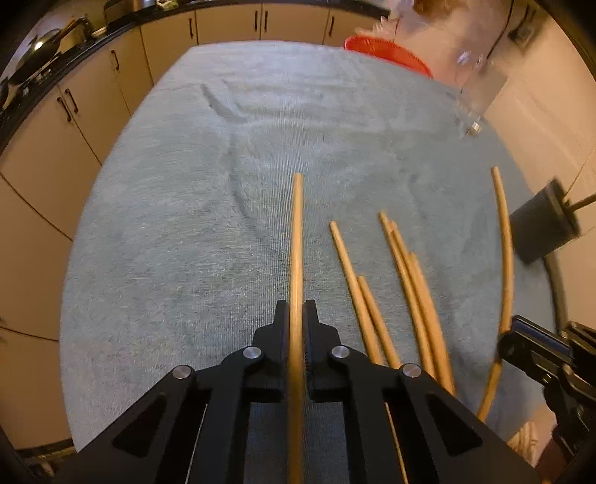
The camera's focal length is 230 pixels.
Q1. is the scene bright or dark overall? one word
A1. Bright

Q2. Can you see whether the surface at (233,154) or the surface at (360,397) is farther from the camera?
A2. The surface at (233,154)

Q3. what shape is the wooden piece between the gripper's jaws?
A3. It's a long, thin, straight stick.

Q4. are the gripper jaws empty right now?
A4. No, they're around a stick.

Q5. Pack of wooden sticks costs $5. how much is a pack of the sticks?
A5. A pack costs $5.

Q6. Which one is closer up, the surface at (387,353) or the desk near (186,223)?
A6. The surface at (387,353)

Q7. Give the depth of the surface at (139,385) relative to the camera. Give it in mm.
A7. 100 millimetres

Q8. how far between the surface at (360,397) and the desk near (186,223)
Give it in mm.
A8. 147 millimetres

